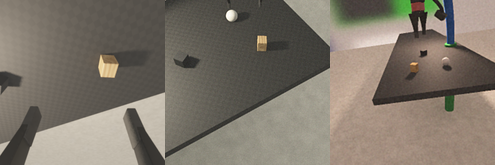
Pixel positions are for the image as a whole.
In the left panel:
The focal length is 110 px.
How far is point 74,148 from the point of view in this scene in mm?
2064

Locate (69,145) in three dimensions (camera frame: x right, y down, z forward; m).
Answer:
(-0.238, 1.143, 1.979)

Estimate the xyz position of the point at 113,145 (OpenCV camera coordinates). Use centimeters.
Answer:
(57.2, 114.4, 199.3)

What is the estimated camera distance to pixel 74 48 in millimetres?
224

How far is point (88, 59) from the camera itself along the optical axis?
0.240 m

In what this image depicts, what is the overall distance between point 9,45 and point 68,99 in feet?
0.623

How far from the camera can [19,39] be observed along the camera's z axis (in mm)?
211

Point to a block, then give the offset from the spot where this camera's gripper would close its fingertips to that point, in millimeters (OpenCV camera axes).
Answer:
(108, 66), offset (48, -59, 101)

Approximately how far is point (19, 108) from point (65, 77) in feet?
0.639

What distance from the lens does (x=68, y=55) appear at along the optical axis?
0.764ft

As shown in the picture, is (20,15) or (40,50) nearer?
(20,15)

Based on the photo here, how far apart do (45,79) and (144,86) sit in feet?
0.843

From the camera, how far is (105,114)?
4.658ft

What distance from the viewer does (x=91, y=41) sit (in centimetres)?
21.5

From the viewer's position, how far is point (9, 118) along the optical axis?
0.372 meters
